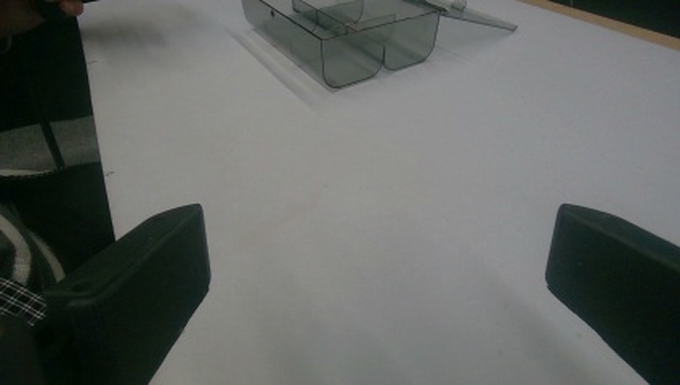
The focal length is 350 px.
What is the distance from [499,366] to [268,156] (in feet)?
0.576

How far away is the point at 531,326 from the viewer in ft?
0.498

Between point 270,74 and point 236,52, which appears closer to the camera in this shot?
point 270,74

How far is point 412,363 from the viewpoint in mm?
141

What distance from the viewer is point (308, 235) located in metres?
0.188

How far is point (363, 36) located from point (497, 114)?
123 millimetres

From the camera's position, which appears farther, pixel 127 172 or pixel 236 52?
pixel 236 52

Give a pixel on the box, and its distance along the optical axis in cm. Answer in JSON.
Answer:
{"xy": [353, 37], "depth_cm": 27.5}

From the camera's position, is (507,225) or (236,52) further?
(236,52)

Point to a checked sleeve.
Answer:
(21, 300)

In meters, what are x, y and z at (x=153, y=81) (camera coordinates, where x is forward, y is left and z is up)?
(0.312, 0.168, 0.100)

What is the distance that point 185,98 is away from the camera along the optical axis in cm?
28.9

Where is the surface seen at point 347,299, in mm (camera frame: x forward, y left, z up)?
(162, -4, -50)

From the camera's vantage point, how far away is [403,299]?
0.162m

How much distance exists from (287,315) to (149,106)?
8.66 inches

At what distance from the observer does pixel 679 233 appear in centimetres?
18.7

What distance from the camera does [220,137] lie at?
0.826ft

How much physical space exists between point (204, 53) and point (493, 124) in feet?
0.926

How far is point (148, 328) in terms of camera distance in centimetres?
6.4
